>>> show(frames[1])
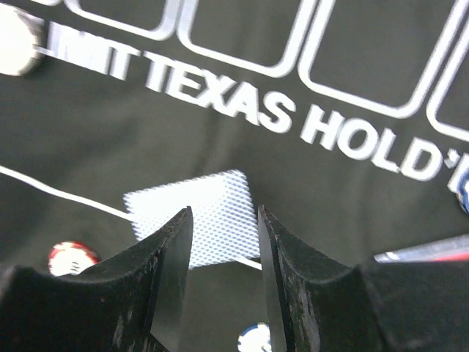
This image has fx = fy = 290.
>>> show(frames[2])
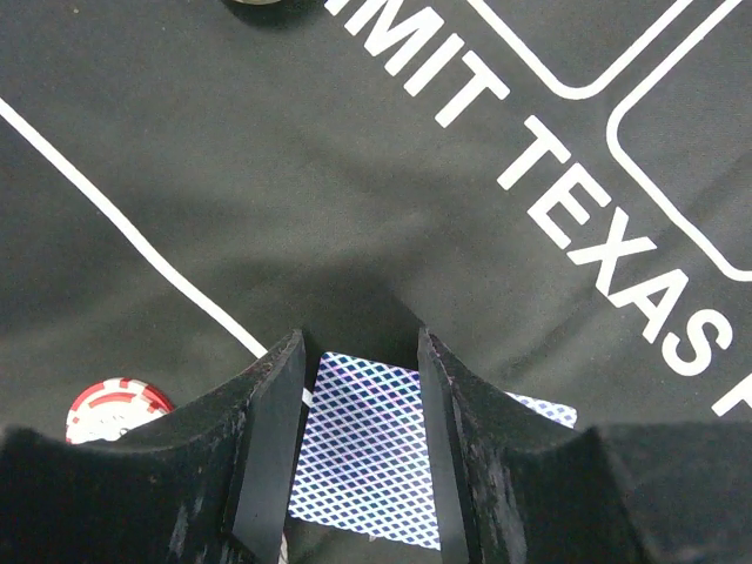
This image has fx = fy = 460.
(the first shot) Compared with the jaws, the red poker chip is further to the left in the image.
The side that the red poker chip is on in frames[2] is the left.
